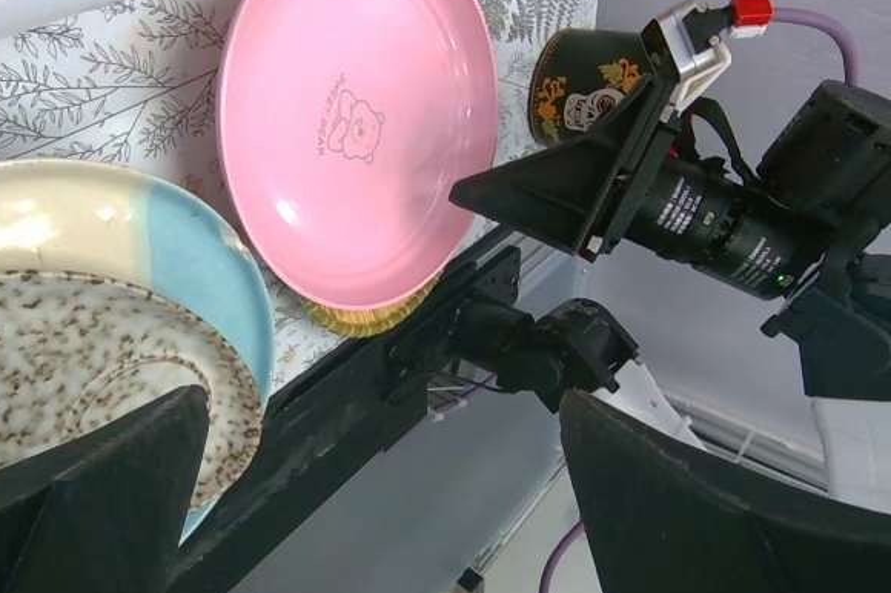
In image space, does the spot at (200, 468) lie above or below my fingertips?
The spot at (200, 468) appears below the fingertips in the photo.

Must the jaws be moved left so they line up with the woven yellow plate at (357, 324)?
yep

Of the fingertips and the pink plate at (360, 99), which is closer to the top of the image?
The pink plate at (360, 99) is closer to the top edge than the fingertips.

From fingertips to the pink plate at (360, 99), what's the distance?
Around 9.2 inches to the pink plate at (360, 99).

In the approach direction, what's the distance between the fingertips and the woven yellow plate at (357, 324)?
Approx. 7.3 inches.

